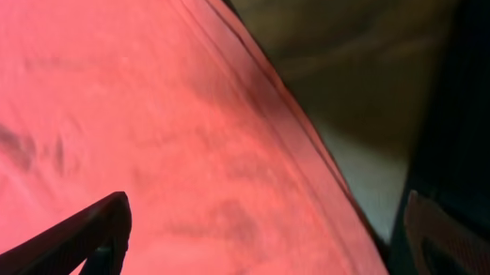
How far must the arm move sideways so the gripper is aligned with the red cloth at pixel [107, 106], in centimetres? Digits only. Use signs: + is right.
-10.2
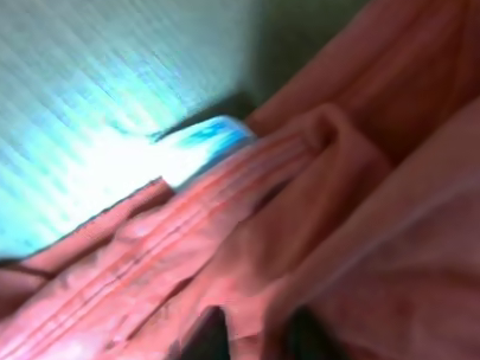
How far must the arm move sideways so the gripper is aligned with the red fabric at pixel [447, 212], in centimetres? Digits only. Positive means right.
+5.3
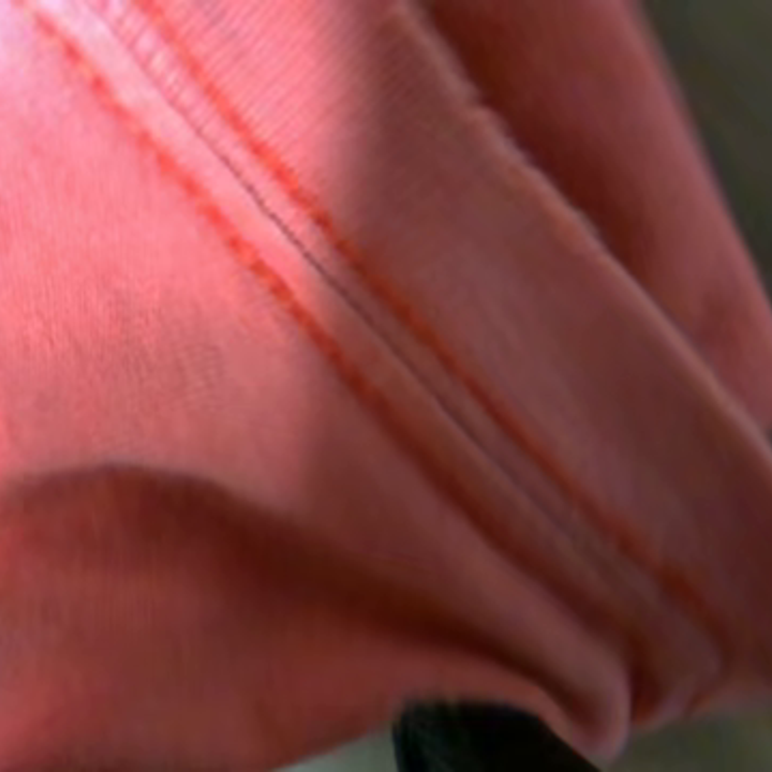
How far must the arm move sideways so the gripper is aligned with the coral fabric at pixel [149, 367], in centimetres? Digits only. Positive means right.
-2.2
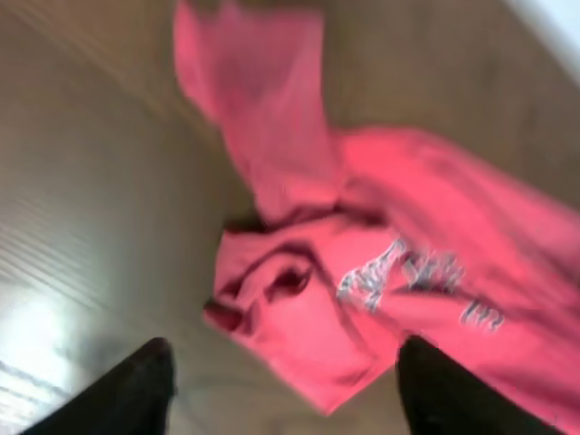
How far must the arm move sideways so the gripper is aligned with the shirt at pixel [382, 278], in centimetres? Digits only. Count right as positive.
+9.9
